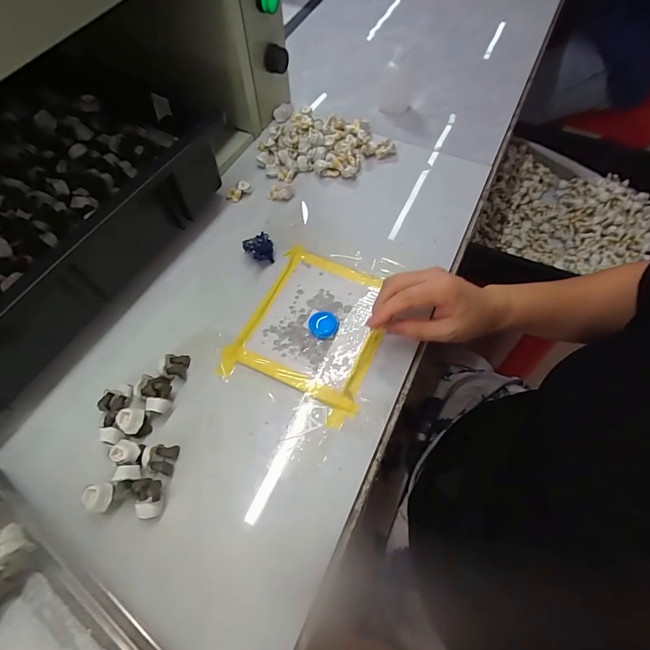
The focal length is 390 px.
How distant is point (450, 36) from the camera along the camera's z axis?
71.6 cm

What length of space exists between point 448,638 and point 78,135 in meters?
0.739

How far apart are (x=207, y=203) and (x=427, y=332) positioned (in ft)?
1.058

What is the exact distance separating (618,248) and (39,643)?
0.969m

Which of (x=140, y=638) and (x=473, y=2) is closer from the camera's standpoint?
(x=140, y=638)

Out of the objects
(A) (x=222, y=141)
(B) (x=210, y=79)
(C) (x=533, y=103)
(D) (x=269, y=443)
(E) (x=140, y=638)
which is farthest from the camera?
(C) (x=533, y=103)

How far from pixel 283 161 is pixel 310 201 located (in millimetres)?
77

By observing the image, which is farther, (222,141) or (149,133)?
(222,141)

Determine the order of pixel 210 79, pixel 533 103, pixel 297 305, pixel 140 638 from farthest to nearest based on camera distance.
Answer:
1. pixel 533 103
2. pixel 210 79
3. pixel 297 305
4. pixel 140 638

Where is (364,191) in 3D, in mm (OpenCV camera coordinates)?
(52, -175, 506)

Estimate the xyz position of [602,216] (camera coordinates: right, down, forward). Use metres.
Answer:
(0.549, -0.215, 0.766)

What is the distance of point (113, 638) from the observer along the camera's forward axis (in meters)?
0.281

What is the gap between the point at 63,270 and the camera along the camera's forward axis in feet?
1.314

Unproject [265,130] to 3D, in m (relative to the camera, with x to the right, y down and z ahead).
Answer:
(-0.082, -0.269, 0.536)

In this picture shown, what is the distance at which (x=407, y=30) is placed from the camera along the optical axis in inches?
28.33

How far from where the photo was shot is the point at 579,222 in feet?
2.524

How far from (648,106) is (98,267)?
139.9cm

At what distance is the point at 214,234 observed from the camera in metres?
0.453

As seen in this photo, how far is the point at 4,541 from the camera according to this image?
11.74 inches

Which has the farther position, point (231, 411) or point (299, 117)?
point (299, 117)

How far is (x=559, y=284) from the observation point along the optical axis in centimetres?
40.4

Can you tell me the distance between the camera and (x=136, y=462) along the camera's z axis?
327 mm

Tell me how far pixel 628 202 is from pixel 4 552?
1050mm
